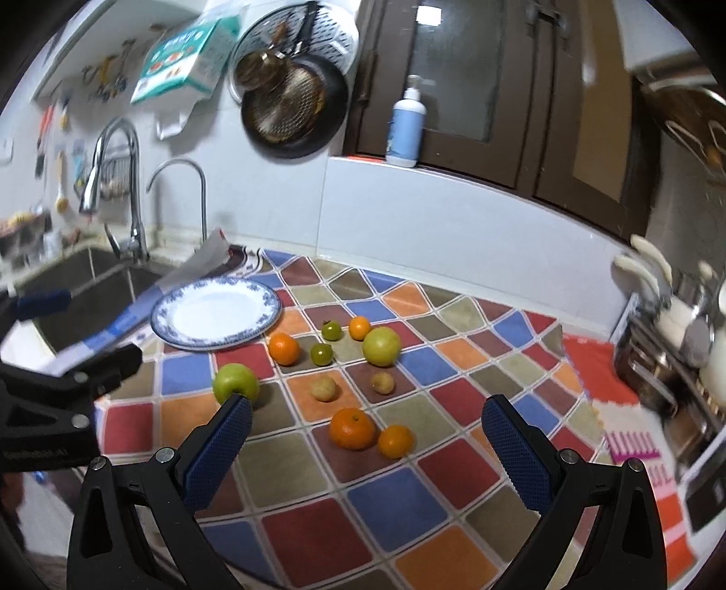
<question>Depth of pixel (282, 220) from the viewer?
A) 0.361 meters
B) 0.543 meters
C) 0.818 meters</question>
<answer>B) 0.543 meters</answer>
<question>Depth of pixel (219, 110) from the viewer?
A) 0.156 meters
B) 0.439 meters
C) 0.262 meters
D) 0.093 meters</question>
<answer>B) 0.439 meters</answer>
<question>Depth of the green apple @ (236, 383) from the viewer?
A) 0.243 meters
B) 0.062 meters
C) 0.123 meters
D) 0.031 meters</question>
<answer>A) 0.243 meters</answer>
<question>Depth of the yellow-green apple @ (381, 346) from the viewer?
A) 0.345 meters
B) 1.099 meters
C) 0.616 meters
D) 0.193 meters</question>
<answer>A) 0.345 meters</answer>
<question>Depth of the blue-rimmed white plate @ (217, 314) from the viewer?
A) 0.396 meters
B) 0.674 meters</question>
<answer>A) 0.396 meters</answer>
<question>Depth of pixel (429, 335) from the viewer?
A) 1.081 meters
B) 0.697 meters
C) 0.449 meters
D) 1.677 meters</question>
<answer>C) 0.449 meters</answer>
